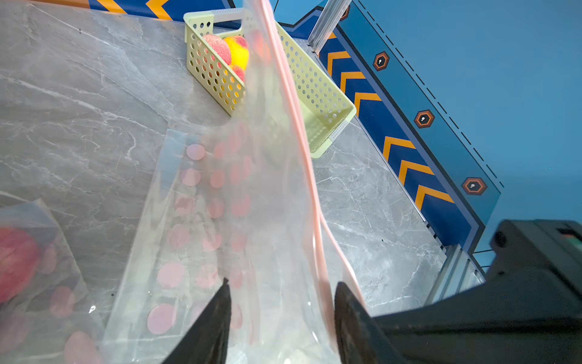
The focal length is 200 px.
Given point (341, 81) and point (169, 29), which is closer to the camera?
point (169, 29)

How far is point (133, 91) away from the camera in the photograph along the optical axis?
31.3cm

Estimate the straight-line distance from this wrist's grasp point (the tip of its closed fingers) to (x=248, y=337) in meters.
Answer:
0.209

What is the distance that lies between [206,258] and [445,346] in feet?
0.822

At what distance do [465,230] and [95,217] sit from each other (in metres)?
0.763

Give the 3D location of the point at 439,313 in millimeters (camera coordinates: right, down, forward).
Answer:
(63, 52, 83)

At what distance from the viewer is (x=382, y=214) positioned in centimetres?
46.6

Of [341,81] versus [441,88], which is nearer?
[441,88]

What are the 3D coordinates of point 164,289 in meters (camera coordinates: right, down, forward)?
(-0.136, 0.118, 0.232)

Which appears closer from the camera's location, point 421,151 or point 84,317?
point 84,317

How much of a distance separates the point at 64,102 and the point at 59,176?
3.93 inches

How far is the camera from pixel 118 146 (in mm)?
271

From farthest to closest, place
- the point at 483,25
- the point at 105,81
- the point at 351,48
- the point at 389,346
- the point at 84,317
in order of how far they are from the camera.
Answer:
the point at 351,48 > the point at 483,25 > the point at 105,81 > the point at 84,317 > the point at 389,346

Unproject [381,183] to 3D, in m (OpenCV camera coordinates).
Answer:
(0.244, 0.012, 0.514)

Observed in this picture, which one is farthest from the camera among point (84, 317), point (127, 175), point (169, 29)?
point (169, 29)

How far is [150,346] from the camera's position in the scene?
20.7cm

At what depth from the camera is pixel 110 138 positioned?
271 mm

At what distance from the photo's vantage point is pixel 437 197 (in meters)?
0.569

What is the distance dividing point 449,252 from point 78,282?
2.389 feet

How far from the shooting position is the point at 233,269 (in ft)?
0.897

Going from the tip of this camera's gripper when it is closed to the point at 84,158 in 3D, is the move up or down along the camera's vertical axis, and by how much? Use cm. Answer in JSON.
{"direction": "up", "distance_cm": 7.3}

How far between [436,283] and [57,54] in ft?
2.544

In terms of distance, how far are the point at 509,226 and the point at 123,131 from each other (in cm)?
38.9

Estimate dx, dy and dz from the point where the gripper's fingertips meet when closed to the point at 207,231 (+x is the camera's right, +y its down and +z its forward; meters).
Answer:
(-0.105, 0.018, 0.183)

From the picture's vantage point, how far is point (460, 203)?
535 millimetres

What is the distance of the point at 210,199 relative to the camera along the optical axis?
29.9cm

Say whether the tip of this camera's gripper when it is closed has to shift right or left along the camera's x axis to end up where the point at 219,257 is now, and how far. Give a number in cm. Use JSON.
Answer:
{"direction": "left", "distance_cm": 8.7}
